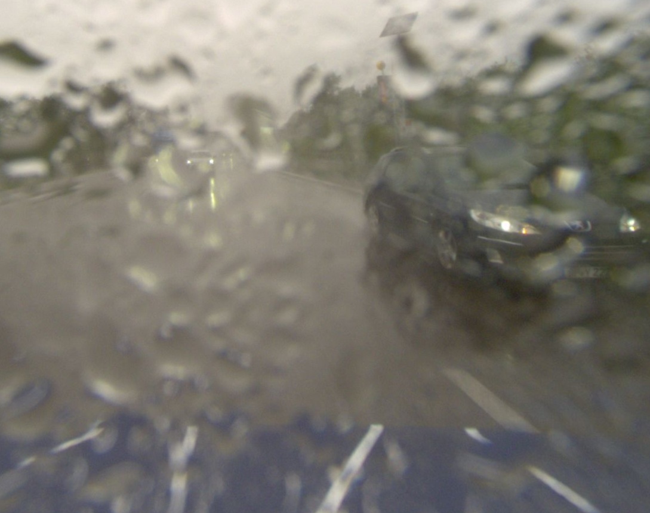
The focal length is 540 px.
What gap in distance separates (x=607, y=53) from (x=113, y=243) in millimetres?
47512

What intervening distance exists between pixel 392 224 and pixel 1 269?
18.8 feet

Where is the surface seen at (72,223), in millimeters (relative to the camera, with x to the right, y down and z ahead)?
(-5795, -650, 11553)

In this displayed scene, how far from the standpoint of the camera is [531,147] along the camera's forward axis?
41.0 ft

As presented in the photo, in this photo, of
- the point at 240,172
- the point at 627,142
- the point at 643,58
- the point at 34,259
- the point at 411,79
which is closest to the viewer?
the point at 240,172

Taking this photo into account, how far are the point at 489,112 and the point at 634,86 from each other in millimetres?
20121

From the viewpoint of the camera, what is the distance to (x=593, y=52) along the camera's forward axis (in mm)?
46369

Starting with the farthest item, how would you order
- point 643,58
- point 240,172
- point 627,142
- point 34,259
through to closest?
point 643,58
point 627,142
point 34,259
point 240,172

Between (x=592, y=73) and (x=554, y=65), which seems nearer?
(x=592, y=73)

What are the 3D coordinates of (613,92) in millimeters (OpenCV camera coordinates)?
(18871, -11614, 41483)

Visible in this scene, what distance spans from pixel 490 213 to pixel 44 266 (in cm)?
639

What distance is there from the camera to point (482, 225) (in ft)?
26.7

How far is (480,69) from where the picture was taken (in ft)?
219

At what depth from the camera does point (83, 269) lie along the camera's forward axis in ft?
23.9

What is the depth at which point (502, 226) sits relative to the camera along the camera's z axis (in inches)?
327

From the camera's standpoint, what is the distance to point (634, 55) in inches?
1554

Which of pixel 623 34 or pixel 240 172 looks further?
pixel 623 34

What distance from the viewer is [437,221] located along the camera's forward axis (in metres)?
8.13

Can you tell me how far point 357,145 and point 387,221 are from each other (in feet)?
55.5

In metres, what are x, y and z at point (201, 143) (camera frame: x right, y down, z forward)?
(-2.08, -1.84, 8.63)

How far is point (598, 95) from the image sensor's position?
45004 mm

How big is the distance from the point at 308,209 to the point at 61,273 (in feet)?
24.9

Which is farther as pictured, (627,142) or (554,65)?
(554,65)
